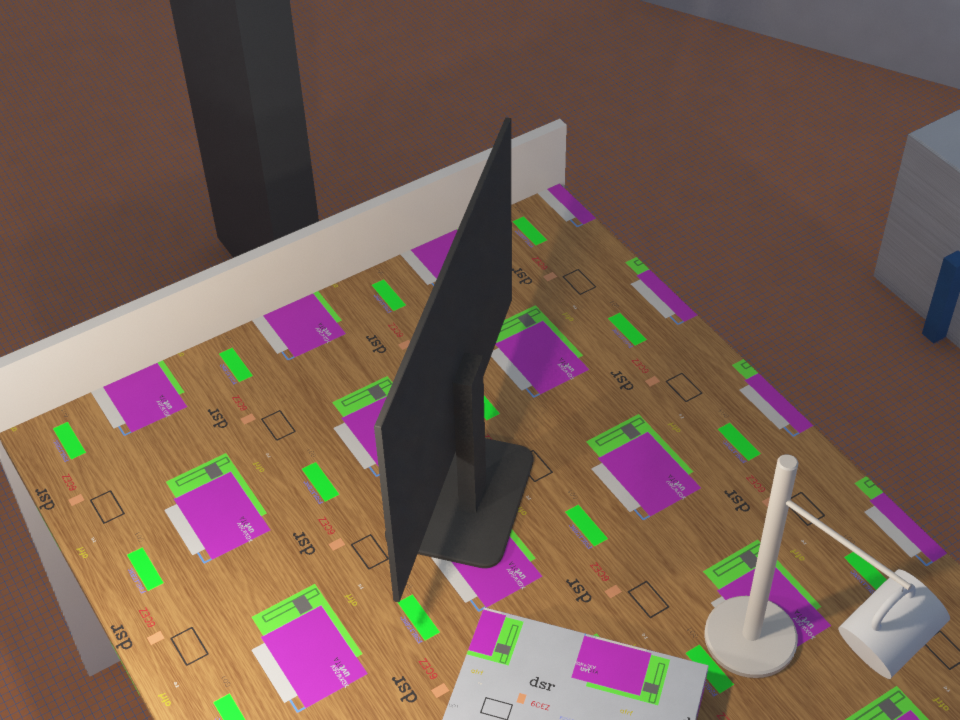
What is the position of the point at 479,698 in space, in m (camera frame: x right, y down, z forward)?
(-0.001, 0.421, 1.847)

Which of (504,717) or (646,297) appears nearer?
(504,717)

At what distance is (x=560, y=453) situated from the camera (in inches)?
85.76

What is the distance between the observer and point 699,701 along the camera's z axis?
1.839 meters

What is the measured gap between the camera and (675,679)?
186.0cm

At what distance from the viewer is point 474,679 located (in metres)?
1.865

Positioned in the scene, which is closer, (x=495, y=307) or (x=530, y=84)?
(x=495, y=307)

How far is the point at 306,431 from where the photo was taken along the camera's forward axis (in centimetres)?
221.6

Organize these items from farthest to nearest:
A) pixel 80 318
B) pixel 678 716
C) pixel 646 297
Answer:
1. pixel 80 318
2. pixel 646 297
3. pixel 678 716

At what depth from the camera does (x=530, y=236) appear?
2.495 metres

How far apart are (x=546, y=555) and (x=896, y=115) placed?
2.180 metres

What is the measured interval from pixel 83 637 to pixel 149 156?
148.9 cm

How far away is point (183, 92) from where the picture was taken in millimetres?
3913

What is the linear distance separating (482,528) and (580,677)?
0.967ft

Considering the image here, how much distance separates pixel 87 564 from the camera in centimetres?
206.1

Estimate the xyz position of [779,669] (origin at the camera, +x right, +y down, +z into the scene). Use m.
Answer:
(0.386, 0.399, 1.917)

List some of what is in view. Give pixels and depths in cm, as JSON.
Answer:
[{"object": "mug", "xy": [894, 624], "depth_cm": 165.4}]

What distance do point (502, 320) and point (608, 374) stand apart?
0.220 meters
